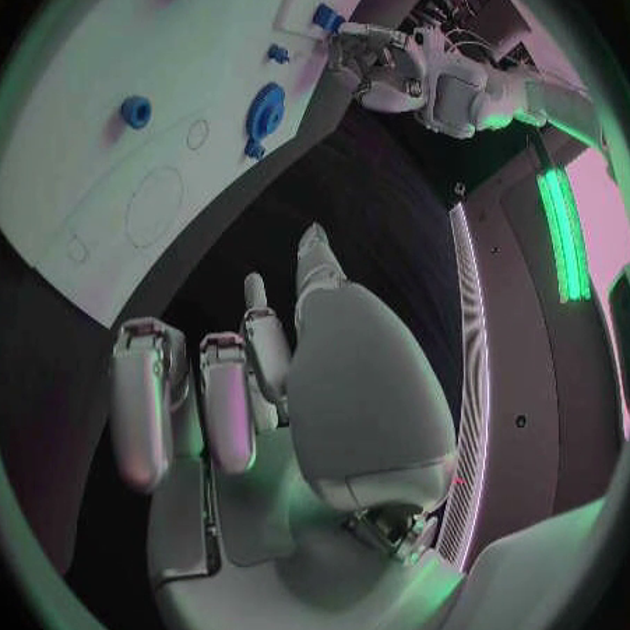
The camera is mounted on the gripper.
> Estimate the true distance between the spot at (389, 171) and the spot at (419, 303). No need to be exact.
It comes to 1050 millimeters.
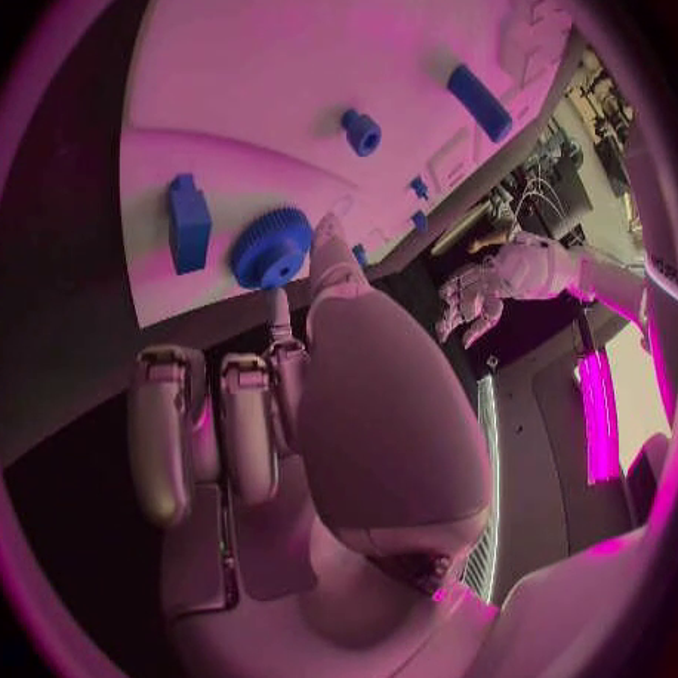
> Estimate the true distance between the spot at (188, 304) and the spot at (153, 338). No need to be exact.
It comes to 41 millimeters.
